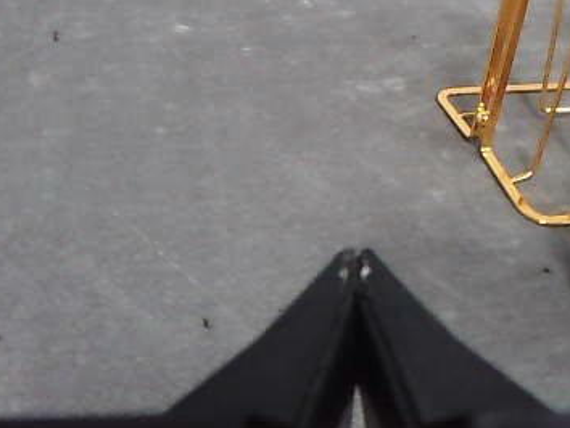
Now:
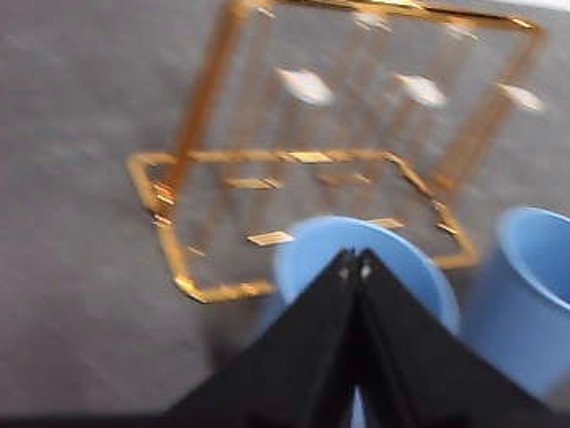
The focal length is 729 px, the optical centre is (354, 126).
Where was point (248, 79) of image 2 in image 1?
[543, 19]
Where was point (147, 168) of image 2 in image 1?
[453, 101]
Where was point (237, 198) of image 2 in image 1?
[561, 126]
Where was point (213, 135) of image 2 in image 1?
[519, 69]
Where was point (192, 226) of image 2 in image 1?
[516, 152]
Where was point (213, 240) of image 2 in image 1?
[543, 166]
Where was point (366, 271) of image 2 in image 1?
on the gripper
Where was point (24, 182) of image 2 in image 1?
[335, 114]
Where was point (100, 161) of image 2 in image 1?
[406, 95]
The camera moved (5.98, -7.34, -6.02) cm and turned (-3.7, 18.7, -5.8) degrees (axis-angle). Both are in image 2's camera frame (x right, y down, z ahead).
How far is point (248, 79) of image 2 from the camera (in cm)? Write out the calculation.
Same point in image 1: (543, 19)
Lens distortion: small
Corrected for the turn = (543, 19) rotated by (3.7, -18.7, 5.8) degrees = (314, -18)
Disparity in y = -18 - 79 = -97 px
Pixels from centre = -18 - 126 = -144 px
Depth = (focal length * move down - pixels from centre * move ahead) / disparity = (729 * (-7.34) - (-144) * (-6.02)) / (-97) = (-5350.86 - 866.88) / (-97) = -6217.74 / (-97) = 64.1 cm
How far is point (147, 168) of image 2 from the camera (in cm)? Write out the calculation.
Same point in image 1: (453, 101)
Lens distortion: small
Corrected for the turn = (453, 101) rotated by (3.7, -18.7, 5.8) degrees = (218, 51)
Disparity in y = 51 - 168 = -117 px
Pixels from centre = 51 - 126 = -75 px
Depth = (focal length * move down - pixels from centre * move ahead) / disparity = (729 * (-7.34) - (-75) * (-6.02)) / (-117) = (-5350.86 - 451.5) / (-117) = -5802.36 / (-117) = 49.6 cm
